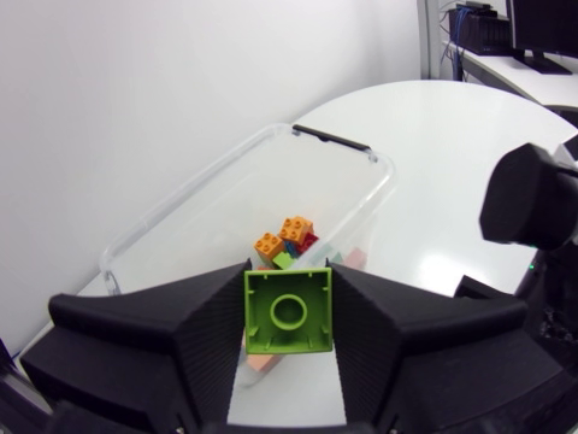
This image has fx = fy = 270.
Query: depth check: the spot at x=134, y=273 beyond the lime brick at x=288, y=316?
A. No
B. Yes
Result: B. Yes
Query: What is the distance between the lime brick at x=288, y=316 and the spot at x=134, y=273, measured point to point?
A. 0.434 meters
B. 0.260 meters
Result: B. 0.260 meters
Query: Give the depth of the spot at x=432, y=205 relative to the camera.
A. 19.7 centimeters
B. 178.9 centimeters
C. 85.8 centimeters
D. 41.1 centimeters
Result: D. 41.1 centimeters
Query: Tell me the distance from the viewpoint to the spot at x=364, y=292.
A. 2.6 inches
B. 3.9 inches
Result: A. 2.6 inches
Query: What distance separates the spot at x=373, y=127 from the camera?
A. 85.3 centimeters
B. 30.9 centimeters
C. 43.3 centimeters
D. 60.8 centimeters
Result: D. 60.8 centimeters
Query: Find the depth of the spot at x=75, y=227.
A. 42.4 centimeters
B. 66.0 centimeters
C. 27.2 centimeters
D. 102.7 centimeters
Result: A. 42.4 centimeters
